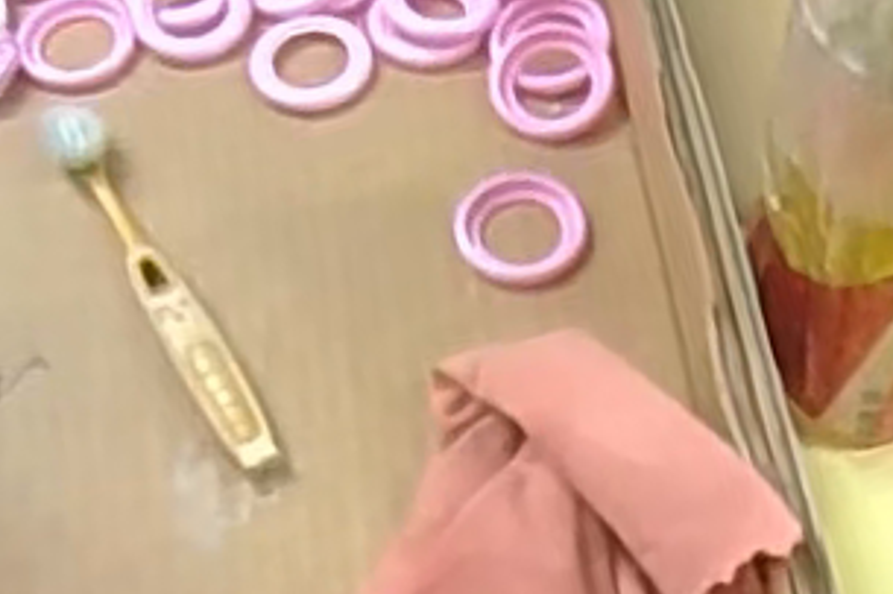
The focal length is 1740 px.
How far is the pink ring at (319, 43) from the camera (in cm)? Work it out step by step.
Edges: (247, 65), (375, 65)
Actual size parallel to the image plane ≈ 4.0 cm
Size in the image = 375 - 247 = 128 px
Distance = focal length · actual size / size in the image = 1740 · 4.0 / 128 = 54.4 cm
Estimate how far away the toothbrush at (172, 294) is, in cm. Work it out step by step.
Edges: (59, 106), (269, 474)
Actual size parallel to the image plane ≈ 12.1 cm
Size in the image = √((269 - 59)² + (474 - 106)²) = 424 px
Distance = focal length · actual size / size in the image = 1740 · 12.1 / 424 = 49.7 cm
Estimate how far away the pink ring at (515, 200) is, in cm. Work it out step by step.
Edges: (452, 230), (591, 230)
Actual size parallel to the image plane ≈ 4.0 cm
Size in the image = 591 - 452 = 139 px
Distance = focal length · actual size / size in the image = 1740 · 4.0 / 139 = 50.1 cm
